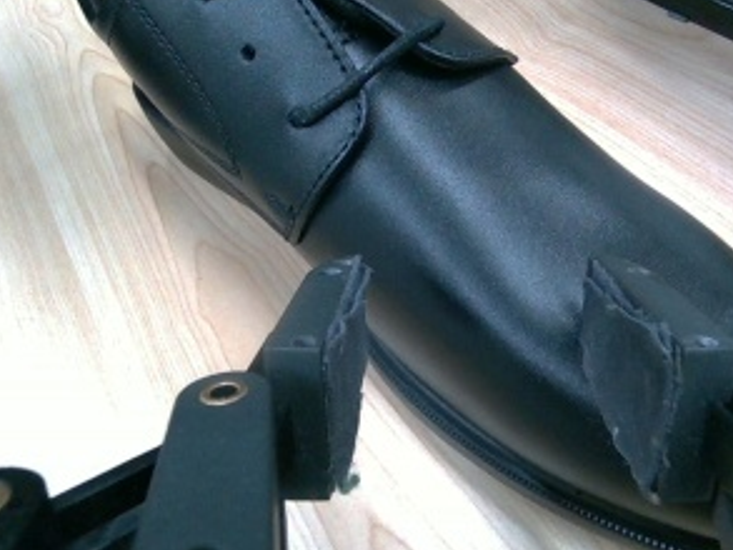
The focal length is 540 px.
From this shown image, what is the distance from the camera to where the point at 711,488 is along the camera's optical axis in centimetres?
6.9

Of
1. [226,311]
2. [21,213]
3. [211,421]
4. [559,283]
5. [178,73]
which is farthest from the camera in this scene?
[21,213]

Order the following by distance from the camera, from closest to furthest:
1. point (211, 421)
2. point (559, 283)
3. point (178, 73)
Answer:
1. point (211, 421)
2. point (559, 283)
3. point (178, 73)

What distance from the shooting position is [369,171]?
0.475 feet

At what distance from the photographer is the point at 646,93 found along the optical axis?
0.207m

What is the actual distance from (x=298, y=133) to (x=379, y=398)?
0.272ft

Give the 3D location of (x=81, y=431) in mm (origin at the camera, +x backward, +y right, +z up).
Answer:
(-194, -95, -52)

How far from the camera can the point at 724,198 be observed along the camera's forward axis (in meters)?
0.174

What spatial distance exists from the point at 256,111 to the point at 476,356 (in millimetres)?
91

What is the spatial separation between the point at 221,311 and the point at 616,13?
21.6cm

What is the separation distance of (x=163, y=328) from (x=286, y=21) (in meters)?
0.117

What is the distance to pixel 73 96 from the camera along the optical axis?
0.994 ft

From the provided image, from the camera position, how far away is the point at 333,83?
14.8 cm

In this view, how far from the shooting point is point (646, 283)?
84 mm

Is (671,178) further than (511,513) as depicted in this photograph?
Yes

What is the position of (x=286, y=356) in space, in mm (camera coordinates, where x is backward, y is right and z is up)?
(-72, -10, -11)

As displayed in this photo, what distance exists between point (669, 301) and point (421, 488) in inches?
3.90

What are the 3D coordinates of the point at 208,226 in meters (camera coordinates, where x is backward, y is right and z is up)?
(-0.228, -0.063, 0.020)

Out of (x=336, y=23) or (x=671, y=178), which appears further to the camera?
(x=671, y=178)

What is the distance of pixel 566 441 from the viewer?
105mm

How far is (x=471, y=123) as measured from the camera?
14.5 cm

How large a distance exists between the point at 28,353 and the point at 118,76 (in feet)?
0.523

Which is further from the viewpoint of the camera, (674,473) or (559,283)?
(559,283)
